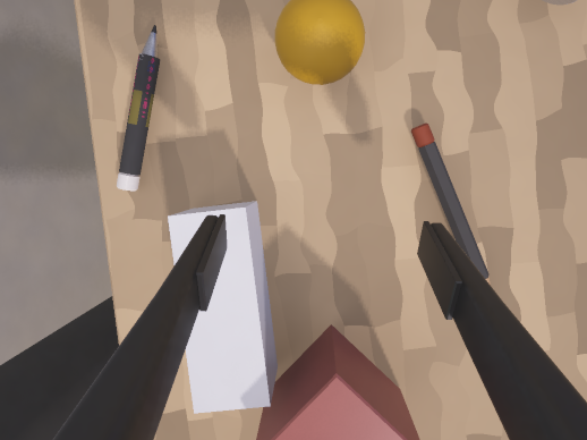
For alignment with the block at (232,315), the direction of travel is left.
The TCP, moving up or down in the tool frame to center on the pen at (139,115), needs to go 1.3 inches up.
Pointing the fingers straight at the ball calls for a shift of 0.1 inches left and 2.9 inches up.
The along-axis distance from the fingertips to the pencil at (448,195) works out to 1.6 inches.
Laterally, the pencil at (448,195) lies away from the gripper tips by 2.6 inches right.
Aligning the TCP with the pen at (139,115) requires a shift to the left.
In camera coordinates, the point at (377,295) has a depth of 8.2 inches.
